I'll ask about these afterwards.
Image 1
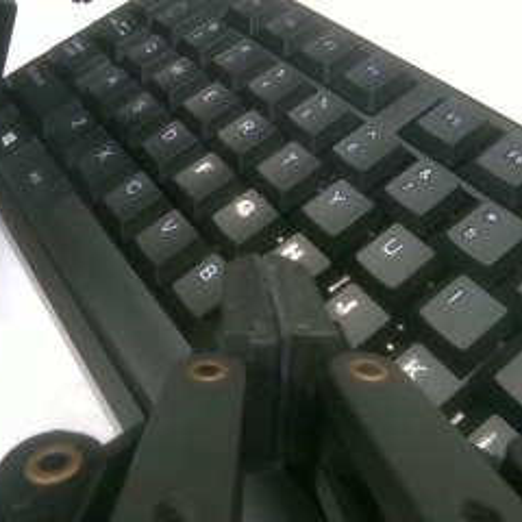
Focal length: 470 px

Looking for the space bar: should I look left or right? Left
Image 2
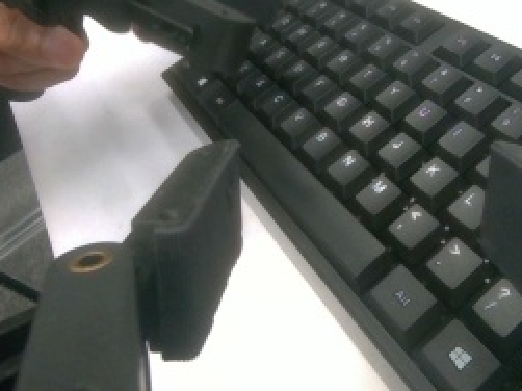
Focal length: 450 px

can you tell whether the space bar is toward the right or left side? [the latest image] Right
